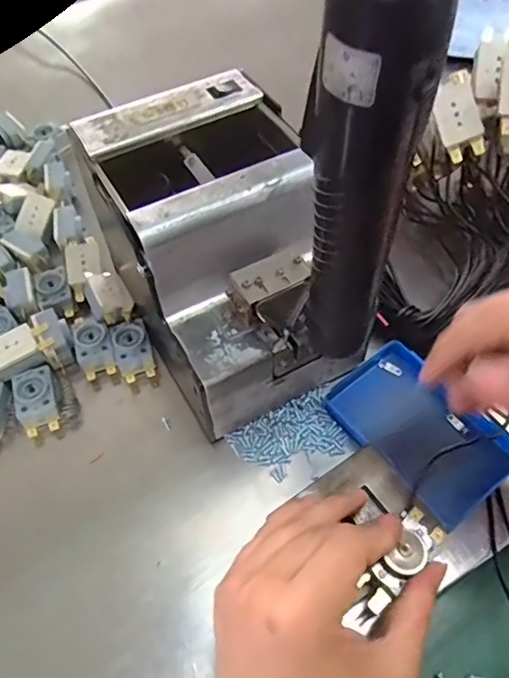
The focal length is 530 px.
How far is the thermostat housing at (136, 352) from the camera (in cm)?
39.0
